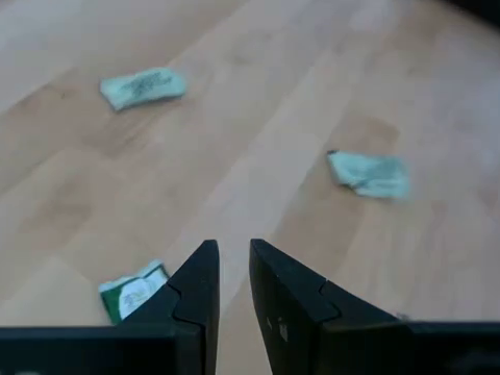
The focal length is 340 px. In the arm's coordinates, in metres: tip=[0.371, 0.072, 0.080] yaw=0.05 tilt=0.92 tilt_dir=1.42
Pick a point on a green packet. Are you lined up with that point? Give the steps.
Green packet: pixel (127, 292)
Where the gripper would land, going straight down: (180, 308)
Offset right in the image ≈ -0.029 m
Offset up in the image ≈ 0.006 m
Image right, in the arm's axes = (cos(yaw), sin(yaw)) = (cos(0.05), sin(0.05)) = (0.999, 0.050)
Image up, in the arm's axes = (-sin(yaw), cos(yaw)) = (-0.050, 0.999)
Move = offset right × image right + offset up × image up = -0.029 × (0.999, 0.050) + 0.006 × (-0.050, 0.999) = (-0.029, 0.005) m
Goal = tip + move = (0.371, 0.072) + (-0.029, 0.005) = (0.342, 0.077) m
Length of the move = √((-0.029)² + 0.005²) = 0.029 m
Lined up (within 0.02 m)? 0.029 ≥ 0.02, so no
